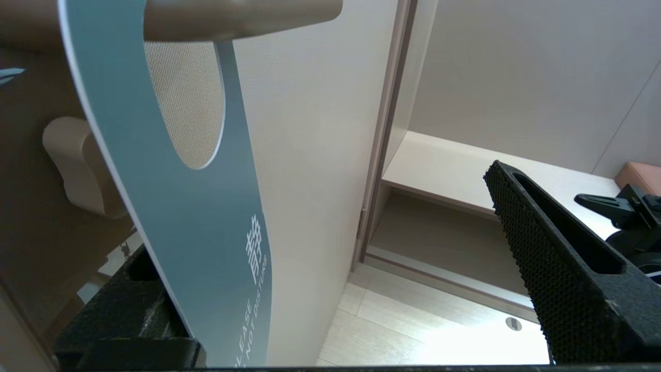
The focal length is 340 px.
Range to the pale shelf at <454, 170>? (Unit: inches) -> About 46.8 inches.
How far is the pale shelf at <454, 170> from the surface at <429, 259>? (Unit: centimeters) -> About 34.4 centimeters.
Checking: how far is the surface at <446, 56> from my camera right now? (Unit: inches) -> About 45.2 inches.
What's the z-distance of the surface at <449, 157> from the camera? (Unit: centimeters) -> About 124.1 centimeters.
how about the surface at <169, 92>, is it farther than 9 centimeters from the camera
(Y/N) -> Y.
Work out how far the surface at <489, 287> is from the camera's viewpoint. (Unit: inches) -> About 46.4 inches.
